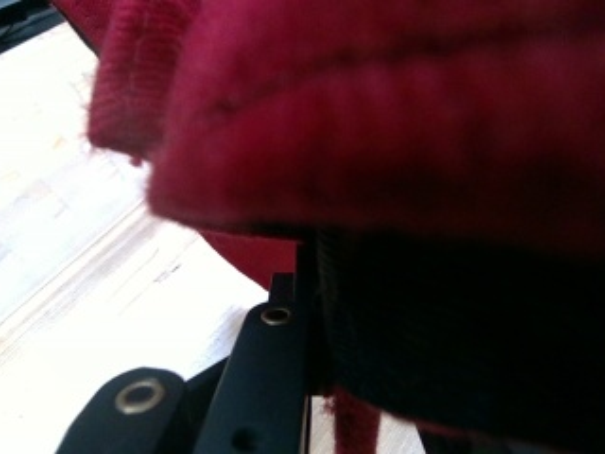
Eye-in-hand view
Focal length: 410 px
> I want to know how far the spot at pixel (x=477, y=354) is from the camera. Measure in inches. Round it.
2
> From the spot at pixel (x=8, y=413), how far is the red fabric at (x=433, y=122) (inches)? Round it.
10
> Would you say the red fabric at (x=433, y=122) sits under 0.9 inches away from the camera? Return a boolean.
False
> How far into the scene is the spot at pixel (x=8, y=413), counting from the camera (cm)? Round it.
21
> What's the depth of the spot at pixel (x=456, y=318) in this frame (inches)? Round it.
2
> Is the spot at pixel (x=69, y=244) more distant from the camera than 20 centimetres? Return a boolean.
True
